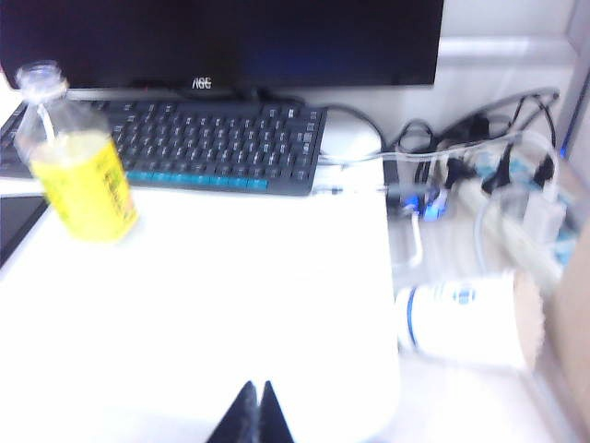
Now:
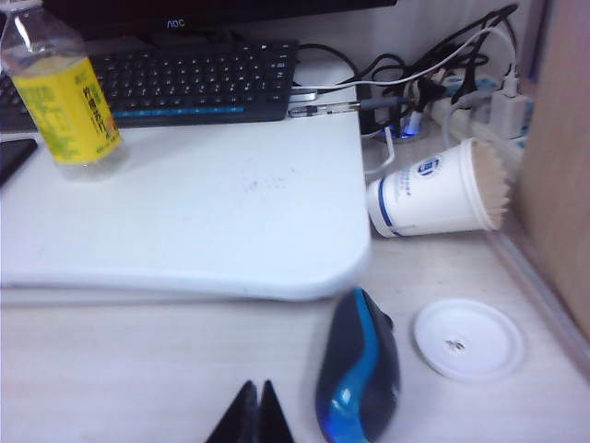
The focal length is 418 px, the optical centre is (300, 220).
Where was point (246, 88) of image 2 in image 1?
[271, 159]
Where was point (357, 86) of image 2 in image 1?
[384, 161]
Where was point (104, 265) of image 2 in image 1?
[114, 383]
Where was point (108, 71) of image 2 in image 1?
[127, 123]
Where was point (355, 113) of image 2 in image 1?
[382, 197]
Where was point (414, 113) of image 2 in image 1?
[441, 190]
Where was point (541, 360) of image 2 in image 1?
out of view
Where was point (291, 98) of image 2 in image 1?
[317, 172]
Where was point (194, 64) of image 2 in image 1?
[218, 125]
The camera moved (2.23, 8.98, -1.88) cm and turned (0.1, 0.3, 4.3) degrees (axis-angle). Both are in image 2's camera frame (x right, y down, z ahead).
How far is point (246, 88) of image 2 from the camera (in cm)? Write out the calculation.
Match in image 1: (271, 159)
Lens distortion: small
Corrected for the turn = (271, 159) rotated by (-0.1, -0.3, -4.3) degrees = (264, 162)
Disparity in y = 162 - 88 = 74 px
Pixels from centre = 162 - 220 = -58 px
Depth = (focal length * move down - pixels from centre * move ahead) / disparity = (418 * 8.98 - (-58) * (-1.88)) / 74 = (3753.64 - 109.04) / 74 = 3644.6 / 74 = 49.3 cm
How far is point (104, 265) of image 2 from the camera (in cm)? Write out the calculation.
Match in image 1: (114, 383)
Lens distortion: small
Corrected for the turn = (114, 383) rotated by (-0.1, -0.3, -4.3) degrees = (124, 398)
Disparity in y = 398 - 265 = 133 px
Pixels from centre = 398 - 220 = 178 px
Depth = (focal length * move down - pixels from centre * move ahead) / disparity = (418 * 8.98 - 178 * (-1.88)) / 133 = (3753.64 - (-334.64)) / 133 = 4088.28 / 133 = 30.7 cm
